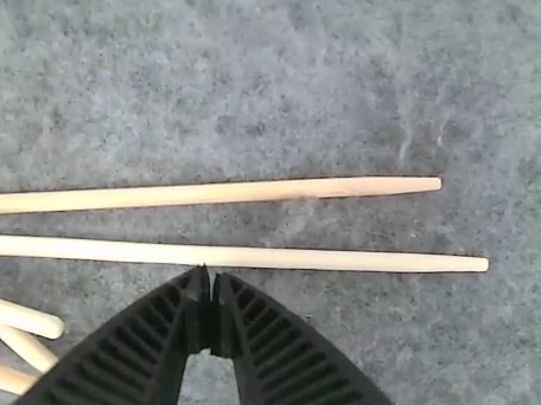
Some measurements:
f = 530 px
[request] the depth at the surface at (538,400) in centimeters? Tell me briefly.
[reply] 16.4 cm, roughly.
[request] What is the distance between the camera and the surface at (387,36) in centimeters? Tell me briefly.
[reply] About 16.6 cm.
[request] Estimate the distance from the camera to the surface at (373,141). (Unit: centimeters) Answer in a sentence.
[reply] The depth is 16.3 cm.
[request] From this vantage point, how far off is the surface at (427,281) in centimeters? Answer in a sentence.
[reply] The surface at (427,281) sits about 16.2 cm away.
